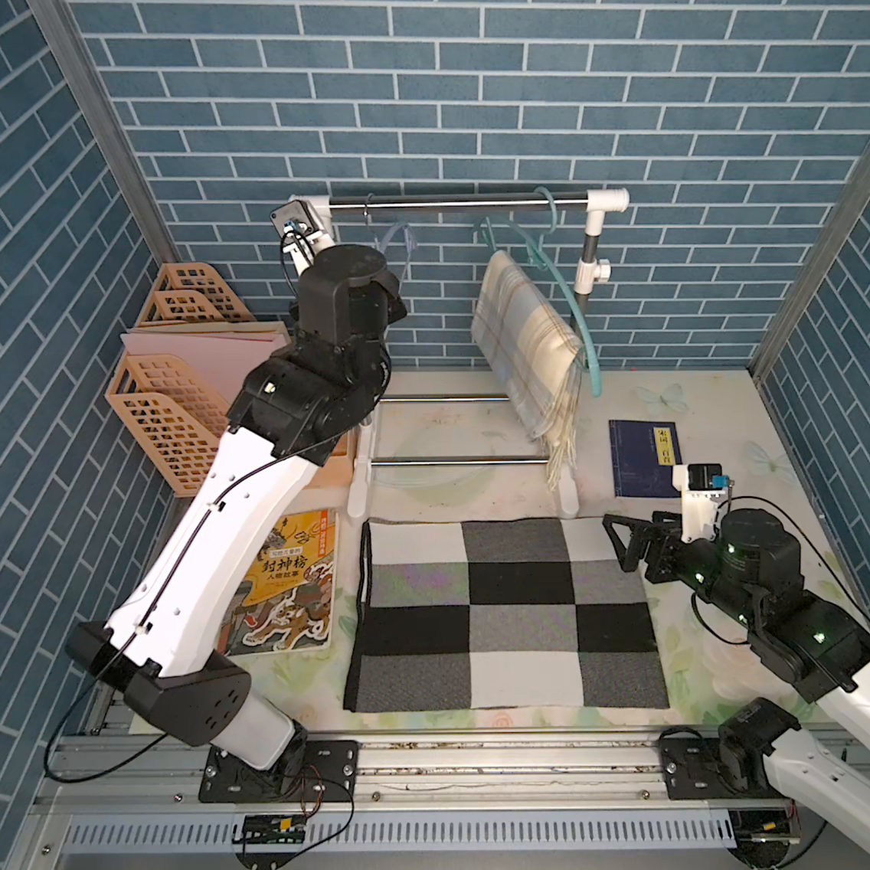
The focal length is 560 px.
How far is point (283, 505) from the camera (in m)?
0.45
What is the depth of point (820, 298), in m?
1.08
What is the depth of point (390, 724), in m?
0.80
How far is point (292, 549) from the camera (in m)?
0.94
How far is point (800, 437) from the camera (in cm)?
113.6
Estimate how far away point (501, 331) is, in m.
0.95
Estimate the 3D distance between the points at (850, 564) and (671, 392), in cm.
44.9
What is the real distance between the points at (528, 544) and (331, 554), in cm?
33.1
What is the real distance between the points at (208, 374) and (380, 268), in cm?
59.3
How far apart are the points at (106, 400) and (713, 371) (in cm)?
116.5
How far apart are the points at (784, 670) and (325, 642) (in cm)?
61.3
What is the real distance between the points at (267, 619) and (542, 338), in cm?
60.4
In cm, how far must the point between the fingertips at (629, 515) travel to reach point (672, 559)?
10.3
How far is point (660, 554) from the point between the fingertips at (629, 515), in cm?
11.1
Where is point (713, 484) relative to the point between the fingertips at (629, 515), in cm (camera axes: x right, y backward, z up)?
6.5, 10.9, 5.4
